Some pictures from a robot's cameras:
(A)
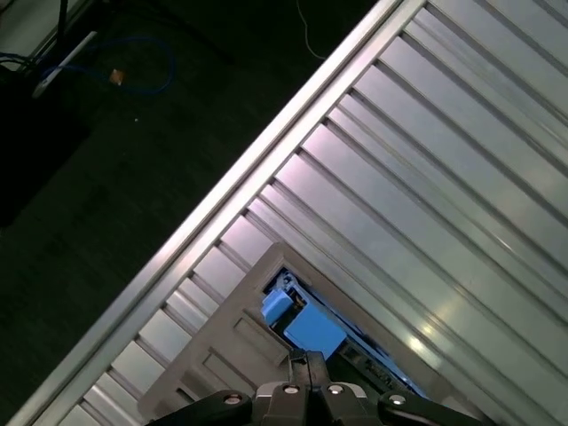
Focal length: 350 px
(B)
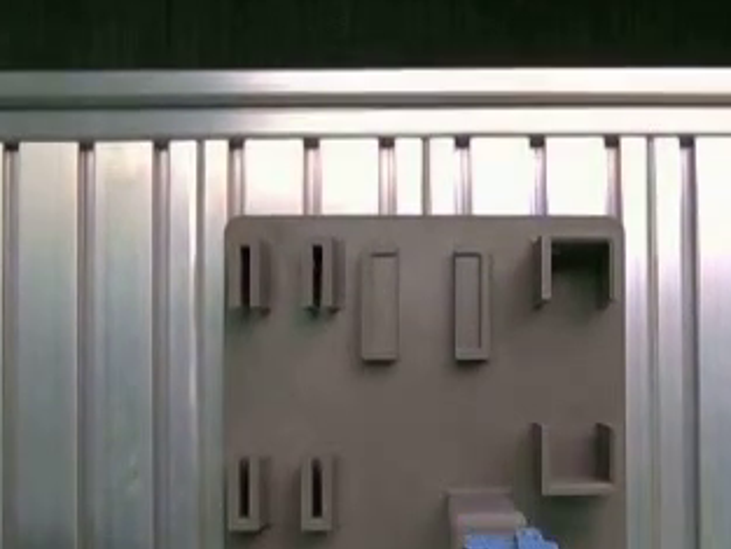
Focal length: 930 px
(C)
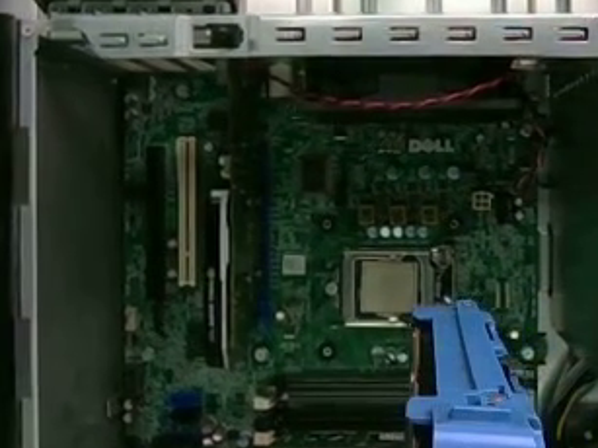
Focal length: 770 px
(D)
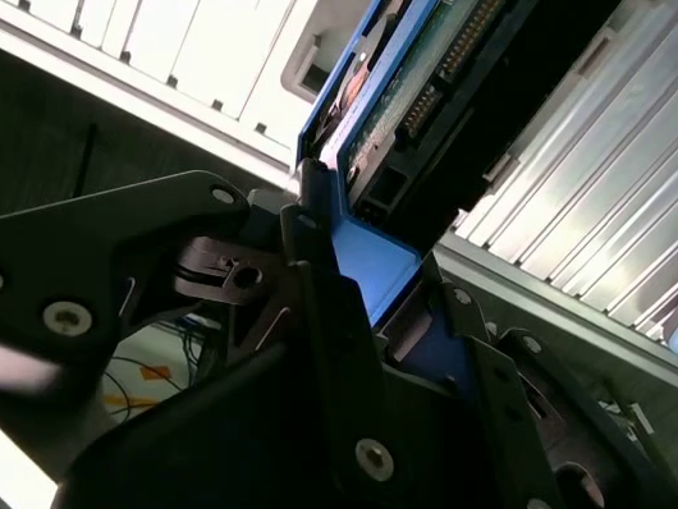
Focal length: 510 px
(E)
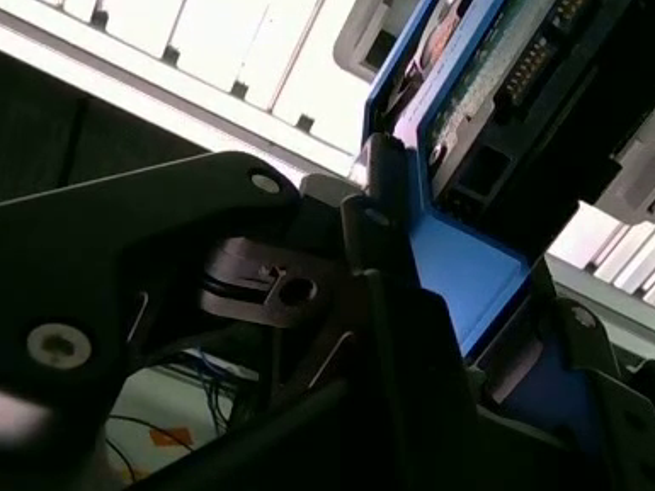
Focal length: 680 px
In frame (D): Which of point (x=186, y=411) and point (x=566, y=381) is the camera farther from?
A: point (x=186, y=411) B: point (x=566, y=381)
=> B: point (x=566, y=381)
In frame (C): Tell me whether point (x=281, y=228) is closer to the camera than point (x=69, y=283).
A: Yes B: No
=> B: No
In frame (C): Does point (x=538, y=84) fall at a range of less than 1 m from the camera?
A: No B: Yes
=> B: Yes
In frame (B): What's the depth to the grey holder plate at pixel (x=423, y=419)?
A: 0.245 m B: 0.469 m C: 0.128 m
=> B: 0.469 m
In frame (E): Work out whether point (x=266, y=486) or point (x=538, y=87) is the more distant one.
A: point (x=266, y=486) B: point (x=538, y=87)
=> B: point (x=538, y=87)
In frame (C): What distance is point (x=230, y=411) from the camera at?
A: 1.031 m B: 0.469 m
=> B: 0.469 m
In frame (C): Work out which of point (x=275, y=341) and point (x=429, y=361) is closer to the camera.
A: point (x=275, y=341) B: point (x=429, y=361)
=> B: point (x=429, y=361)
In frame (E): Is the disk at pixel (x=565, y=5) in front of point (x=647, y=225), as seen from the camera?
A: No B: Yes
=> B: Yes
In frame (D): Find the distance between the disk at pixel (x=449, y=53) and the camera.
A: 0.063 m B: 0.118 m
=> B: 0.118 m
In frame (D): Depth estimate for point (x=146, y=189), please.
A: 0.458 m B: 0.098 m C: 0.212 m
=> B: 0.098 m
